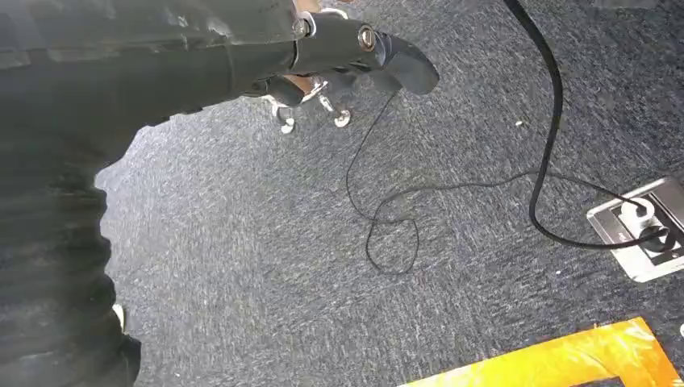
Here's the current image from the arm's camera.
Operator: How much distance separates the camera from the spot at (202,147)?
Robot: 1249 mm
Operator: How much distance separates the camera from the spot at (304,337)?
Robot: 756 mm
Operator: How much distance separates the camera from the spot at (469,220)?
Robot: 622 mm
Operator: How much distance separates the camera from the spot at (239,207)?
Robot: 1023 mm
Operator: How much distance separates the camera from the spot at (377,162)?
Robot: 784 mm
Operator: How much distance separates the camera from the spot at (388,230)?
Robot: 712 mm
